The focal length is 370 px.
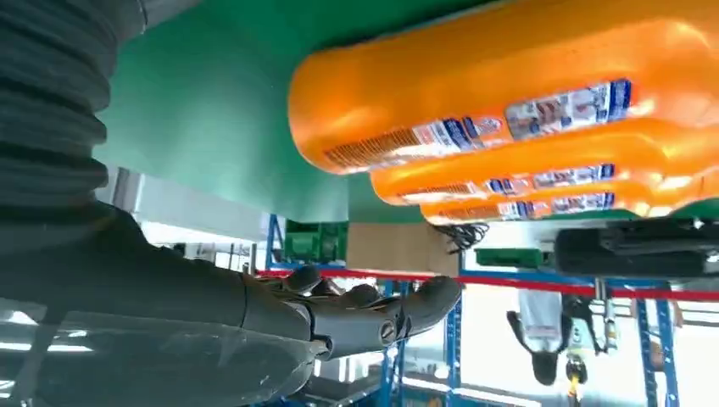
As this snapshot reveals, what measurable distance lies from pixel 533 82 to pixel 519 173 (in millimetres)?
111

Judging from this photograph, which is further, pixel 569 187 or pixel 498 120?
pixel 569 187

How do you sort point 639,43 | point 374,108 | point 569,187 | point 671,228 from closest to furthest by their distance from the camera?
point 639,43 → point 374,108 → point 569,187 → point 671,228

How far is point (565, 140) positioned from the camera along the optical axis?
0.784 ft

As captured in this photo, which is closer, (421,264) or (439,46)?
(439,46)

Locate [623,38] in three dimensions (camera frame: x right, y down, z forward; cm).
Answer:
(10.7, -6.8, 14.7)

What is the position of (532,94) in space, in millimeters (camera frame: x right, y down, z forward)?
(80, -52, 171)

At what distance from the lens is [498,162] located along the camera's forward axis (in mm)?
262

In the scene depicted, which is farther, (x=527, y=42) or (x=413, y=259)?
(x=413, y=259)

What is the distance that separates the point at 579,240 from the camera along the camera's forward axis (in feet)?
2.717

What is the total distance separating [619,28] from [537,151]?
110 mm

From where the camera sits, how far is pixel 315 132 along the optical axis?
8.76 inches

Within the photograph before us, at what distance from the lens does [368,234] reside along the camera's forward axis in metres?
0.885

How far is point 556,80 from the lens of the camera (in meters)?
0.163

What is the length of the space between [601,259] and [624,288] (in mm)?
1693

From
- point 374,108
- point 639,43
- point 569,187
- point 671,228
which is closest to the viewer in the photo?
point 639,43

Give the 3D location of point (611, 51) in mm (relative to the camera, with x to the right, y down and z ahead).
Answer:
(104, -64, 151)

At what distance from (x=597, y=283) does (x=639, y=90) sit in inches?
90.89

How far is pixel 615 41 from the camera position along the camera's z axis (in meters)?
0.148

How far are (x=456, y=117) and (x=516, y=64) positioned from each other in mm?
37

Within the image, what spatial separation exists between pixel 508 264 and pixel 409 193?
2.263 m

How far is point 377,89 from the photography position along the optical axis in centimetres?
19.6

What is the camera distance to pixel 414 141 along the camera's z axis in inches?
8.24
